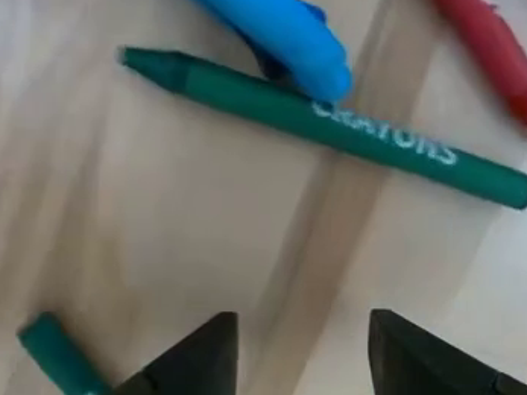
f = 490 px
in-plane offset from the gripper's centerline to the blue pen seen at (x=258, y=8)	0.011 m to the left, 0.065 m up
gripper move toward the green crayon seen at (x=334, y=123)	0.004 m to the right, 0.046 m up, 0.001 m forward
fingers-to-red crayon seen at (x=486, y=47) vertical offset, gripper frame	0.060 m up
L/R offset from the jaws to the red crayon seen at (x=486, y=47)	0.034 m to the right
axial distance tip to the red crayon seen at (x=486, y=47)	0.008 m
